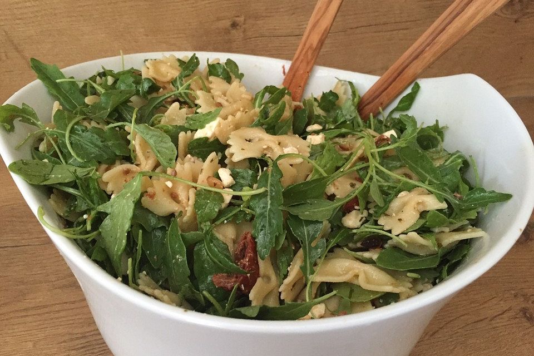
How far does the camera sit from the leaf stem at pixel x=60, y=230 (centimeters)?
35.9 cm.
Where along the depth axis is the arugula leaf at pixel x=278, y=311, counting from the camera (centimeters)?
Roughly 34.8 cm.
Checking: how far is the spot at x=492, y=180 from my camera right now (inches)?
Somewhere near 16.9 in.
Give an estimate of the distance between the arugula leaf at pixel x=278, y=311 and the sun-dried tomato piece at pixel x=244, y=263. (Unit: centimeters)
I get 3.8 cm.
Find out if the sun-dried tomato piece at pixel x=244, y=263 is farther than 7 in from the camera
Yep.
